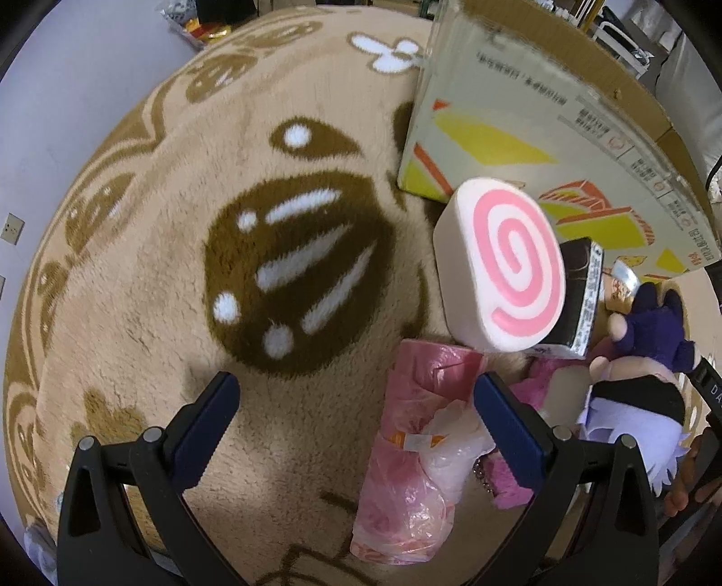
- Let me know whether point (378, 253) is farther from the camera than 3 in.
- yes
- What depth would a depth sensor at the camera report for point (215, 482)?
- roughly 4.8 in
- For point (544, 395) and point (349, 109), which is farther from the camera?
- point (349, 109)
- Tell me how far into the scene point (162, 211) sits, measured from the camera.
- roughly 5.7 in
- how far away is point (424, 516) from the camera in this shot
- roughly 3.9 in
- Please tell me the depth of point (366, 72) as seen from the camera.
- roughly 7.0 in
